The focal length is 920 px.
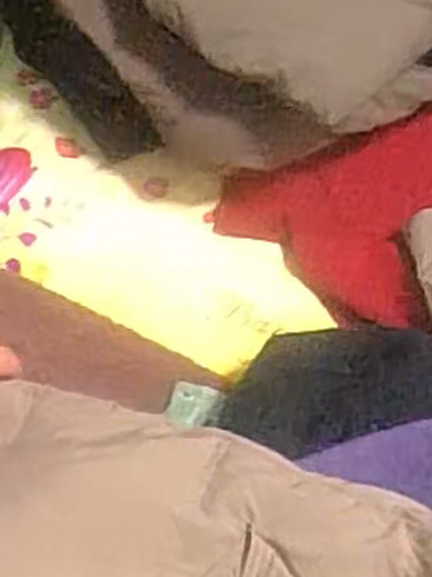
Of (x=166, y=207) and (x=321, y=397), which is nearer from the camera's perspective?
(x=321, y=397)

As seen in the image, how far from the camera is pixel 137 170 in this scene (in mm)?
869

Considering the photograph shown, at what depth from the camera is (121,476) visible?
2.063 feet

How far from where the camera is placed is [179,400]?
777 mm

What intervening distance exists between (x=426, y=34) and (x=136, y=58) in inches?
9.62

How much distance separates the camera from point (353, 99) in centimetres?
74.7

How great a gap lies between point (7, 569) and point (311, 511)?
0.649 ft

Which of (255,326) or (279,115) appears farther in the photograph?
(255,326)

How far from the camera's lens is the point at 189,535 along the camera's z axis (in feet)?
2.010

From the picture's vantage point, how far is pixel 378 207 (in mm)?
897

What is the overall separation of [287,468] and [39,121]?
0.435 metres

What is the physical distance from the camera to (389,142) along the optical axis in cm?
89.3

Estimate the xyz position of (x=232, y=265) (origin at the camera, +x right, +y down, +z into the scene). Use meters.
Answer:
(0.015, -0.023, 0.847)

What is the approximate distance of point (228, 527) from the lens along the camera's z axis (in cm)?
61.2

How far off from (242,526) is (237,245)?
31.3cm

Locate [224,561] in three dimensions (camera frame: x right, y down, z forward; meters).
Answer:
(0.004, 0.169, 0.607)

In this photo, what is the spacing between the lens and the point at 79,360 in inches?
30.49

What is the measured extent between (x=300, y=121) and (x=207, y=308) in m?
0.194

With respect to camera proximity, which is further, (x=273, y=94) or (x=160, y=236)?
(x=160, y=236)

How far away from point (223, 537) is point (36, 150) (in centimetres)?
42.3

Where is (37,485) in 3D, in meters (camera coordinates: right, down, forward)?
(-0.120, 0.130, 0.627)
